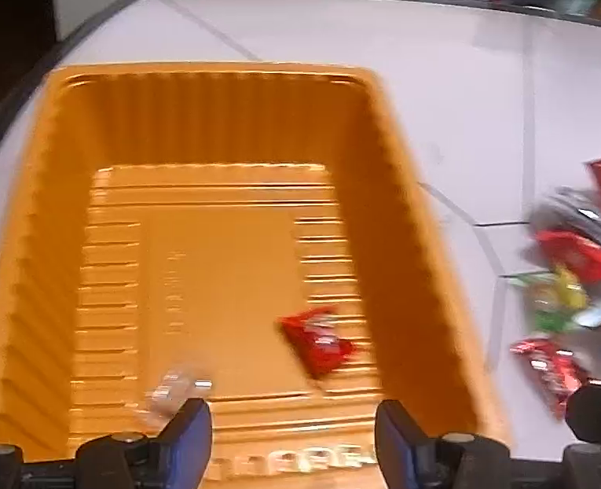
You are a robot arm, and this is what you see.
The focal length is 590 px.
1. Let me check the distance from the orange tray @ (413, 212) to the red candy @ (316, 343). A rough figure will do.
8 cm
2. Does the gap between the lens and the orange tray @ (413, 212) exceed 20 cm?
Yes
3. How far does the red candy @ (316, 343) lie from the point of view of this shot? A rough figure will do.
30 cm
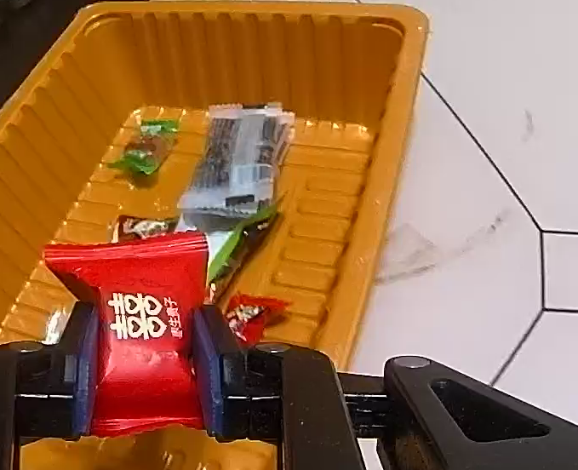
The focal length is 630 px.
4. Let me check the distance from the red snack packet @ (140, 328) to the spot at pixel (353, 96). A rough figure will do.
25 cm
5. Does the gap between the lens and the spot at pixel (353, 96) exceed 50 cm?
No
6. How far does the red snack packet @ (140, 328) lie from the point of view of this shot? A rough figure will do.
14 cm
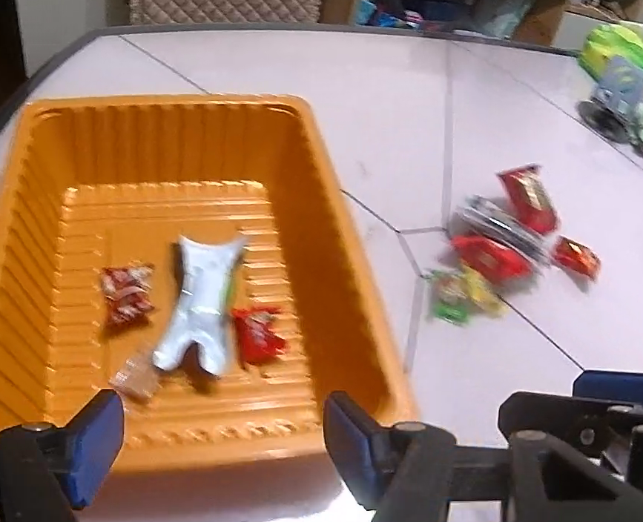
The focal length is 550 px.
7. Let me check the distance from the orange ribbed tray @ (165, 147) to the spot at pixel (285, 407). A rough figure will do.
21 cm
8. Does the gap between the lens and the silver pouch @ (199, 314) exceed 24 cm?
Yes
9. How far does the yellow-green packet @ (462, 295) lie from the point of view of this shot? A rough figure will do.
39 cm
